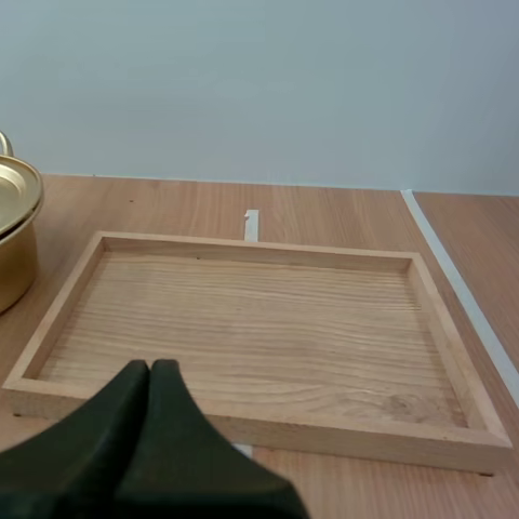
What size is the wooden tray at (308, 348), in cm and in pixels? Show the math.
True size: about 26.0 cm
Edge pixels: (45, 315), (473, 365)
Size in the image = sqrt((473 - 45)^2 + (365 - 315)^2) = 431 px
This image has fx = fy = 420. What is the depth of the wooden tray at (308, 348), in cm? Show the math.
Distance from the camera = focal length * true size / size in the image = 420 * 26.0 / 431 = 25.3 cm
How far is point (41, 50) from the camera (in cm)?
41.1
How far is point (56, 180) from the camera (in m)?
0.483
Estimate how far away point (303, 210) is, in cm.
42.3
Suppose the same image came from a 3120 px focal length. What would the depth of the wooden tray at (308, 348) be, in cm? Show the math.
Distance from the camera = focal length * true size / size in the image = 3120 * 26.0 / 431 = 188.2 cm
